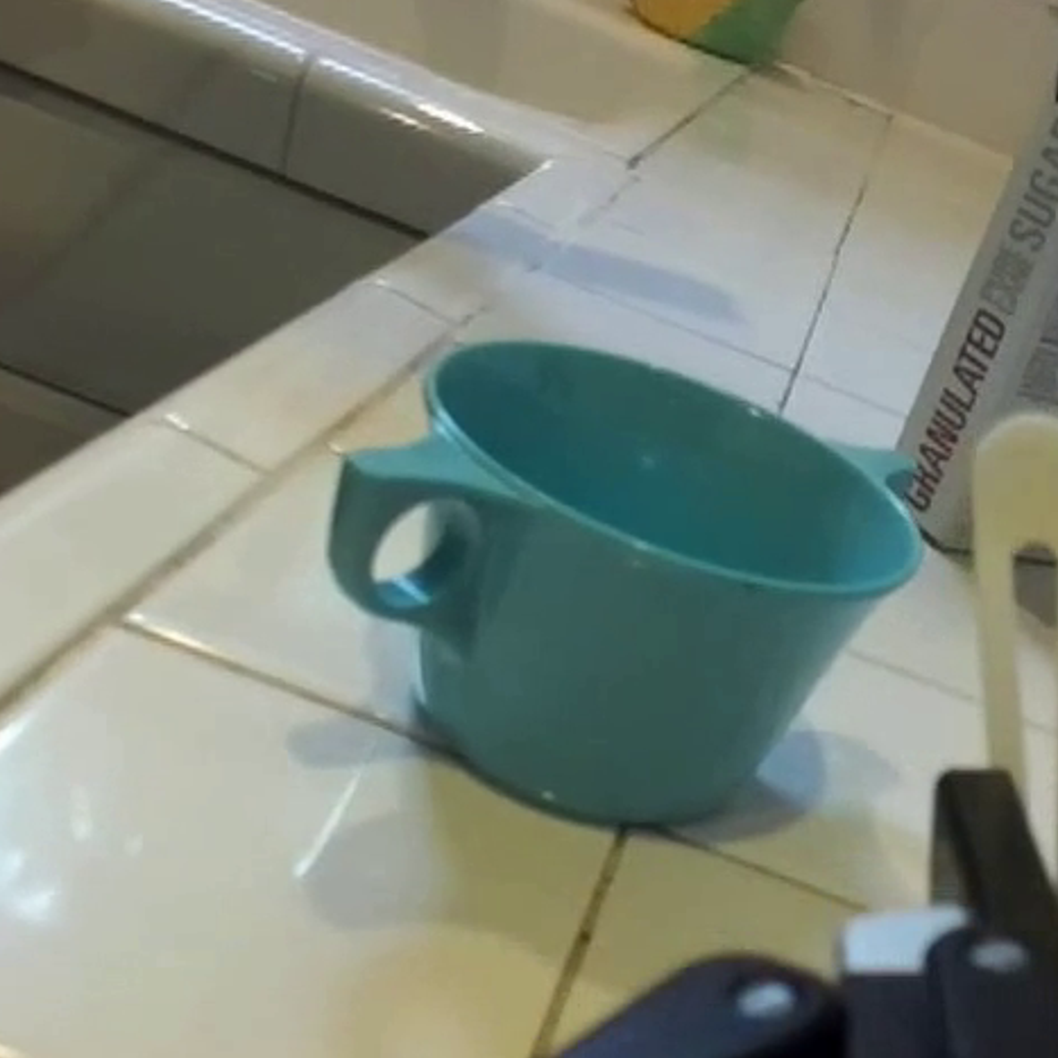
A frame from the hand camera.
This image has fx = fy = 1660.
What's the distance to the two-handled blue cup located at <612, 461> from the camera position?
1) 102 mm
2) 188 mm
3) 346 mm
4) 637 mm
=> 3
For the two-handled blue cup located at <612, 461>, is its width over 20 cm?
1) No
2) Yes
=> 1
